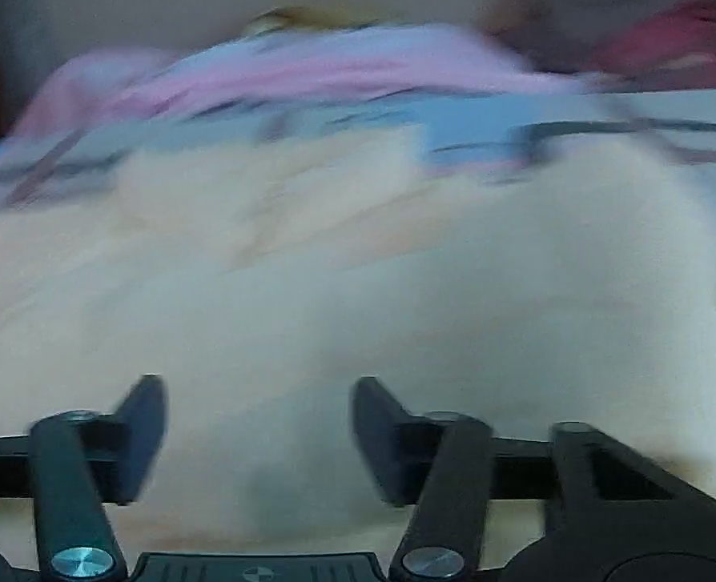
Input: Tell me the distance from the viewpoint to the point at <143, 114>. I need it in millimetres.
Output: Somewhere near 634 millimeters.
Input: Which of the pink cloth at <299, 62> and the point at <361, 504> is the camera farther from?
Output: The pink cloth at <299, 62> sits farther back.
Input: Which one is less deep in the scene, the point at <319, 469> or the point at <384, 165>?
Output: The point at <319, 469> is nearer the lens.
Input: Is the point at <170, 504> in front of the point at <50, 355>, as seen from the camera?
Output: yep
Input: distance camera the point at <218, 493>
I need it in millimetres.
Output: It's 210 millimeters away.
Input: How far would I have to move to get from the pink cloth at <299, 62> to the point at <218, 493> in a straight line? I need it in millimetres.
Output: It comes to 604 millimeters.
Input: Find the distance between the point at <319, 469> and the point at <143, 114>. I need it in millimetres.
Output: About 546 millimeters, straight-line.
